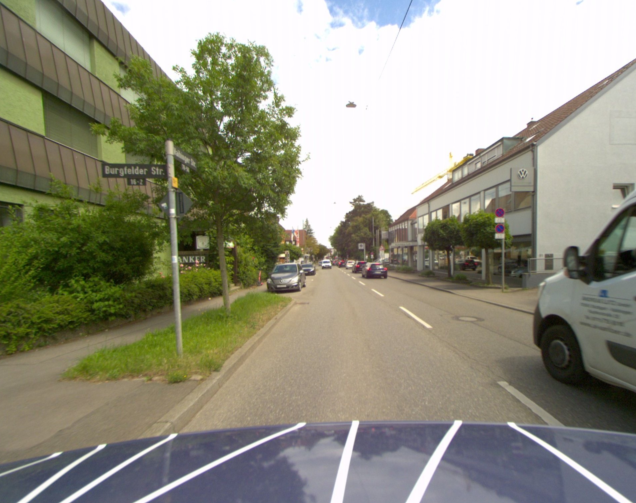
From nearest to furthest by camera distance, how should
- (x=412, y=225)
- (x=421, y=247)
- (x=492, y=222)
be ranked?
(x=492, y=222) → (x=421, y=247) → (x=412, y=225)

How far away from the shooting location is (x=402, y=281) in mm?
21401

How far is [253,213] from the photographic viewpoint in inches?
284

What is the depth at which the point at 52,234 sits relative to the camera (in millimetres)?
7462

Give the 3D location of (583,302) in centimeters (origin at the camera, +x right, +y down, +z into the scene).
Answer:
(295, 56, 297)

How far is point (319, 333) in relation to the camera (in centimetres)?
694

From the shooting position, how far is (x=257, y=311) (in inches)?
371

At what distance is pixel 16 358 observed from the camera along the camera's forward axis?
5.74m

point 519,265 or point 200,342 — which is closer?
point 200,342

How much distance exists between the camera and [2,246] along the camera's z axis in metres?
6.77

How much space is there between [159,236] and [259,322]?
2.98 metres

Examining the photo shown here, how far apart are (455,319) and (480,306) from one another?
295 centimetres

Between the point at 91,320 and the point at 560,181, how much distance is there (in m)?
19.1

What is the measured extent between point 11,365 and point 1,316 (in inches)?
31.8

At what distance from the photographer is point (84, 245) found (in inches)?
298

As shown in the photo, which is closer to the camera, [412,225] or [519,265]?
[519,265]

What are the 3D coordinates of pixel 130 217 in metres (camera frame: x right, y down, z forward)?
(-4.65, -0.83, 8.49)

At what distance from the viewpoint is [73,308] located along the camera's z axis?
6980 millimetres

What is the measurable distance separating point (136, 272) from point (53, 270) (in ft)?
7.84

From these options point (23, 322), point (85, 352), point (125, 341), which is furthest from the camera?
point (125, 341)

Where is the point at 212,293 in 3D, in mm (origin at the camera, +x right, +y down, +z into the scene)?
(-4420, 1855, 13859)

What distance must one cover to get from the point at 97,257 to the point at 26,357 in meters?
2.39

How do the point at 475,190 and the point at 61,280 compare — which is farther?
the point at 475,190
